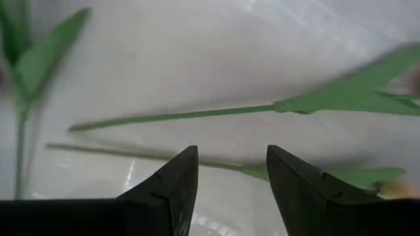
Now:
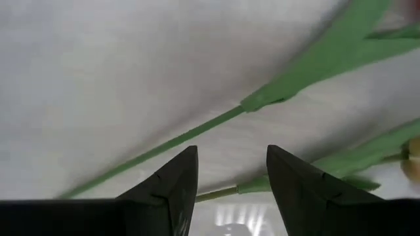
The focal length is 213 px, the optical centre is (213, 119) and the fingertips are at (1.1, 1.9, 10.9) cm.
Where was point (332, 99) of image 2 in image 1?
[337, 129]
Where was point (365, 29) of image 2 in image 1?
[376, 85]
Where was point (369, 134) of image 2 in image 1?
[355, 167]
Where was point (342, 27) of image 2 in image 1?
[363, 79]
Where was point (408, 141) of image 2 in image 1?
[384, 184]
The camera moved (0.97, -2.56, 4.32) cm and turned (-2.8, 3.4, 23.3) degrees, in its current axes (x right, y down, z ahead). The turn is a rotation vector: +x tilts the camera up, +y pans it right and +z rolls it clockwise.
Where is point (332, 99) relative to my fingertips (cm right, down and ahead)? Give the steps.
Match in image 1: (337, 129)
Lens distortion: small
Without the rotation = (337, 129) rotated by (2.8, -3.4, -23.3) degrees = (313, 73)
Shift in y = 73 - 99 = -26 px
Pixels from centre = 73 - 119 = -46 px
Depth = (focal length * move down - pixels from centre * move ahead) / shift = (213 * (-2.56) - (-46) * 4.32) / (-26) = (-545.28 - (-198.72)) / (-26) = -346.56 / (-26) = 13.3 cm
Right of the camera = (x - centre x) * depth / focal length = (332 - 213) * 13.3 / 213 = 7.4 cm
Down from the camera = (y - centre y) * depth / focal length = (99 - 119) * 13.3 / 213 = -1.2 cm
From the fingertips = (right, down, depth) - fingertips = (7.4, -1.2, 13.3) - (1.1, 1.9, 10.9) = (6.3, -3.1, 2.4) cm
If I closed now, would that point be between the fingertips? no
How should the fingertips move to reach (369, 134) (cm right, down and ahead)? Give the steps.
Match in image 1: (355, 167)
Lens distortion: small
Without the rotation = (355, 167) rotated by (2.8, -3.4, -23.3) degrees = (342, 100)
Shift in y = 100 - 134 = -34 px
Pixels from centre = 100 - 119 = -19 px
Depth = (focal length * move down - pixels from centre * move ahead) / shift = (213 * (-2.56) - (-19) * 4.32) / (-34) = (-545.28 - (-82.08)) / (-34) = -463.2 / (-34) = 13.6 cm
Right of the camera = (x - centre x) * depth / focal length = (369 - 213) * 13.6 / 213 = 10.0 cm
Down from the camera = (y - centre y) * depth / focal length = (134 - 119) * 13.6 / 213 = 1.0 cm
From the fingertips = (right, down, depth) - fingertips = (10.0, 1.0, 13.6) - (1.1, 1.9, 10.9) = (8.9, -0.9, 2.7) cm
If I closed now, would that point be between the fingertips? no
